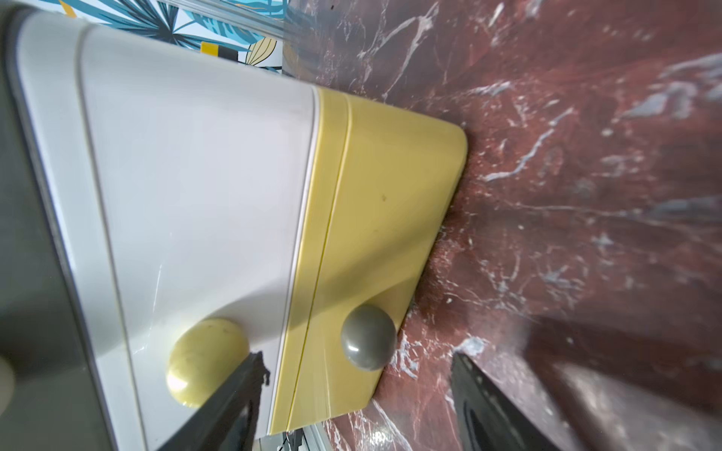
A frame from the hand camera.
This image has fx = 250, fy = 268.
Measured from the camera, the closer of point 546,434 and the grey knob near 368,337 is point 546,434.
Judging by eye, point 252,76 is 0.082 m from the camera.
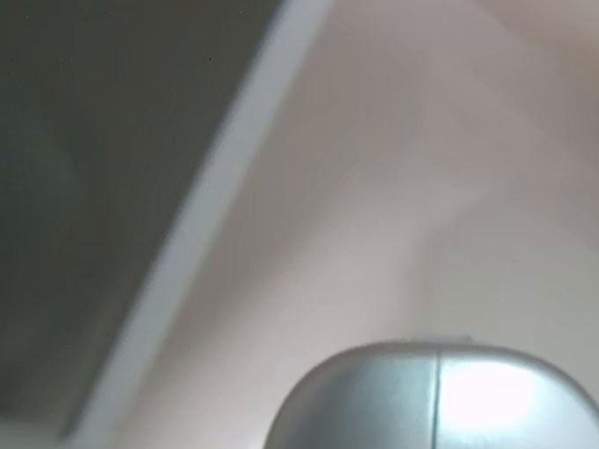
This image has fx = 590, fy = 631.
Judging by eye, point 437,386 is 0.069 m from the camera.
